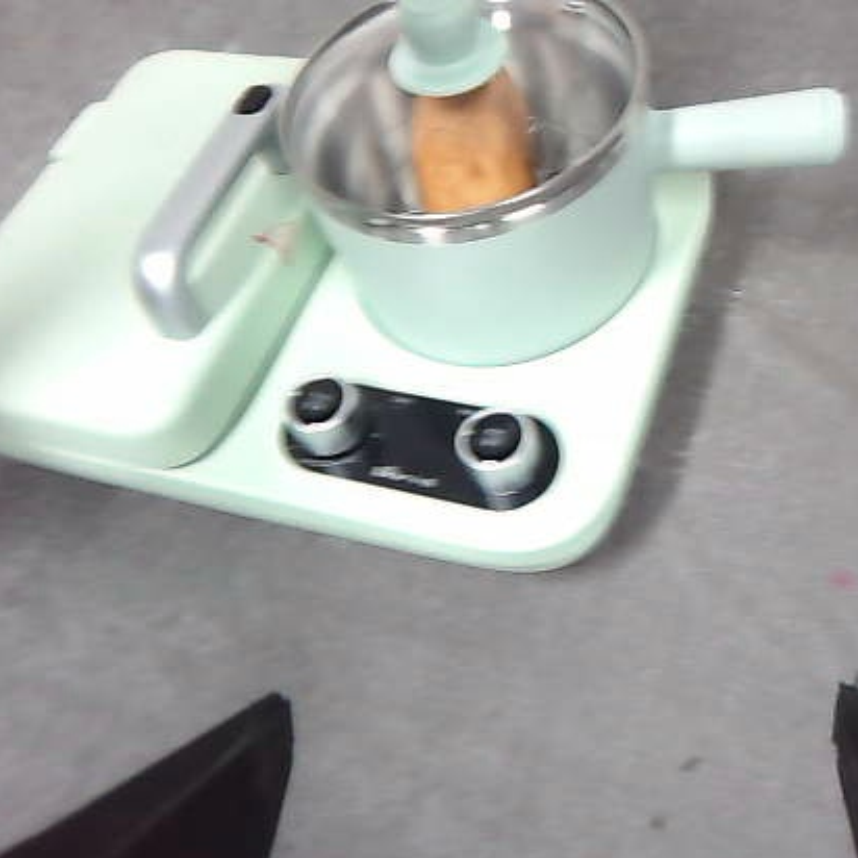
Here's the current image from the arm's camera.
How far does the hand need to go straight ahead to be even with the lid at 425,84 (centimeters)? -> 30.7 cm.
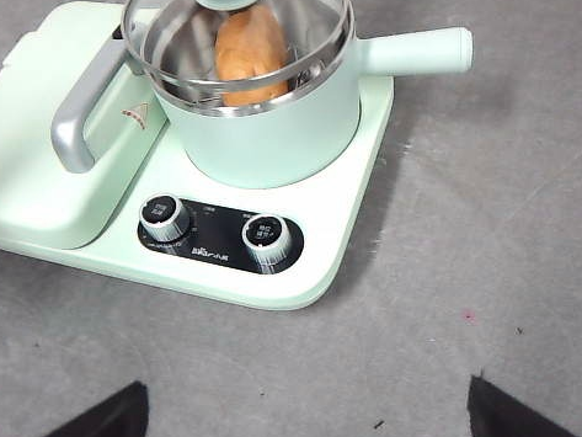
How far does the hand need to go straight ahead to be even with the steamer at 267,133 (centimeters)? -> 28.9 cm.
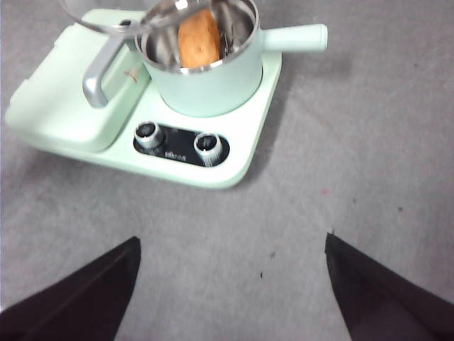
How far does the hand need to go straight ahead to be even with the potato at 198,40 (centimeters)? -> 31.1 cm.
